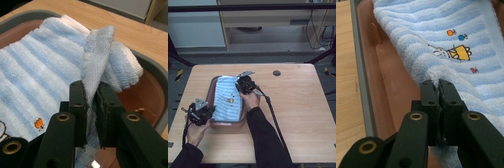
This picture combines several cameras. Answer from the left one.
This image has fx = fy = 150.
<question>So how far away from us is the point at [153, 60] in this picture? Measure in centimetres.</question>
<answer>13.2</answer>
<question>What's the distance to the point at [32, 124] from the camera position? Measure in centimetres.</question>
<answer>11.9</answer>
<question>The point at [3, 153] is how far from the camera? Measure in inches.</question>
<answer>1.9</answer>
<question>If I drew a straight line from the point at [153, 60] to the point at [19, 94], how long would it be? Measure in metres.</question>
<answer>0.121</answer>
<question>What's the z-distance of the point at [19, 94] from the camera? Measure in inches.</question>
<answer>5.3</answer>
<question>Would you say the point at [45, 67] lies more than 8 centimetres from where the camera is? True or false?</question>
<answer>true</answer>
